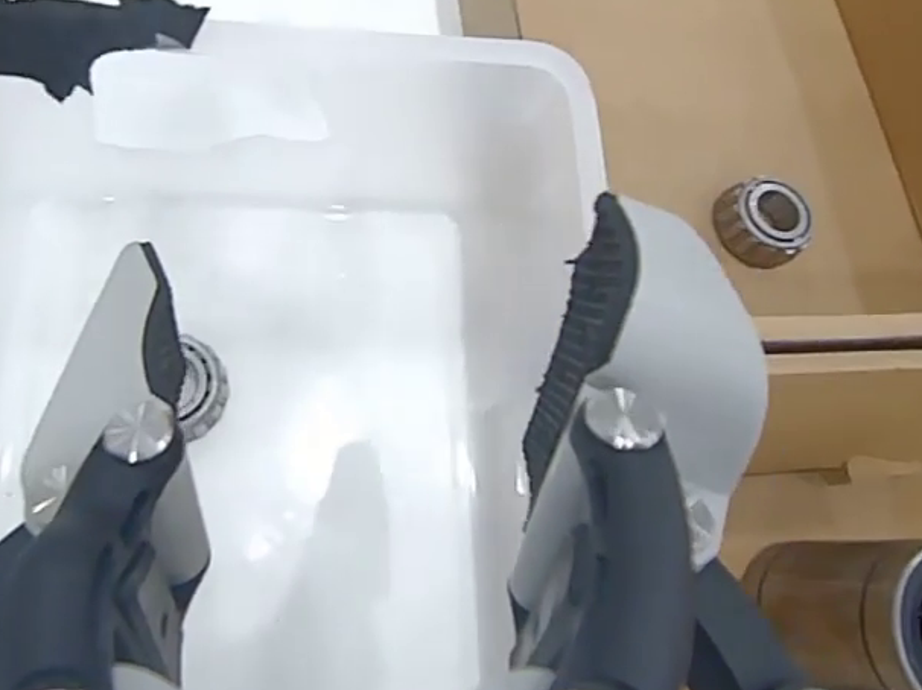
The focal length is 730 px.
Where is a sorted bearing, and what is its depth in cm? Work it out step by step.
Position in the image: (763, 219)
Opposite edges: (730, 189), (797, 256)
Size in the image = √((797 − 730)² + (256 − 189)²) = 95 px
Real size ≈ 3.7 cm
Distance = focal length × real size / size in the image = 730 × 3.7 / 95 = 28.4 cm
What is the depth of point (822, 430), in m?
0.244
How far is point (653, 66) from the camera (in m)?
0.333
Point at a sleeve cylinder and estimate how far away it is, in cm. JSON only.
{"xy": [889, 633], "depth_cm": 19.0}
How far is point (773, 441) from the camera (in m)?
0.248
